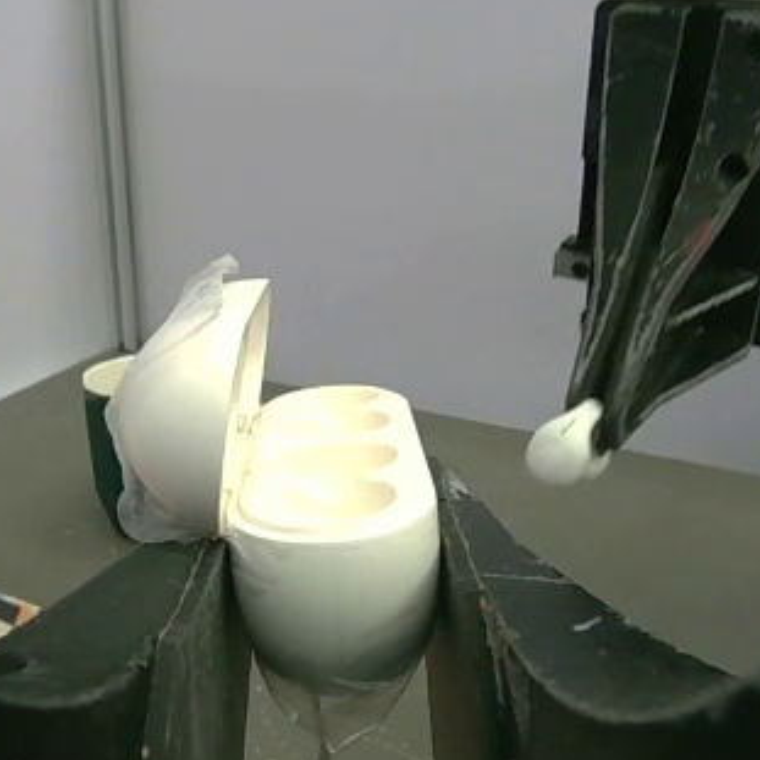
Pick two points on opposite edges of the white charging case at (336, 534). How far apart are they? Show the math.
Physical size ≈ 4.7 cm
Edges: (196, 330), (420, 656)
Size in pixels = √((420 - 196)² + (656 - 330)²) = 396 px
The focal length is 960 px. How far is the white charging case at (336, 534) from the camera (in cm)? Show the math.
Depth = focal length · physical size / size in pixels = 960 · 4.7 / 396 = 11.4 cm
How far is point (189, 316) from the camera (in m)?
0.12
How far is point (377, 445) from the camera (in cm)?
12.4
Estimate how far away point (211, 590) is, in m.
0.10
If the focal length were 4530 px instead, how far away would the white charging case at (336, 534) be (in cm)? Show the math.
Depth = focal length · physical size / size in pixels = 4530 · 4.7 / 396 = 53.8 cm
